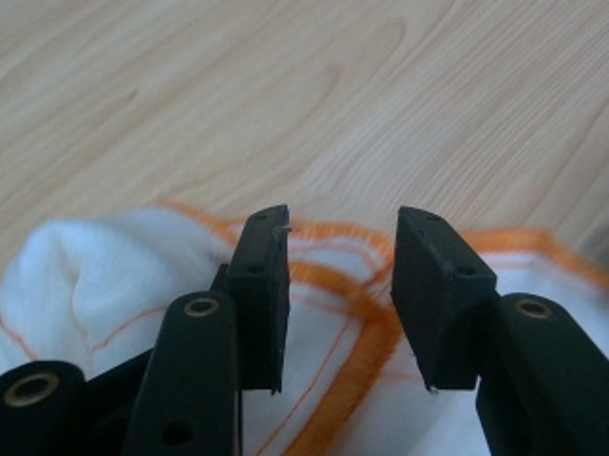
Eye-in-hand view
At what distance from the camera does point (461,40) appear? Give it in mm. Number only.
190

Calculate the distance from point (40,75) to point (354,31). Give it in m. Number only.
0.159

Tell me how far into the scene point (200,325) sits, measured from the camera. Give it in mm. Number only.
67

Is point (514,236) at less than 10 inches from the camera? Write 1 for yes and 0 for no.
1

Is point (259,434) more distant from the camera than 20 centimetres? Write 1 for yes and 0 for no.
0

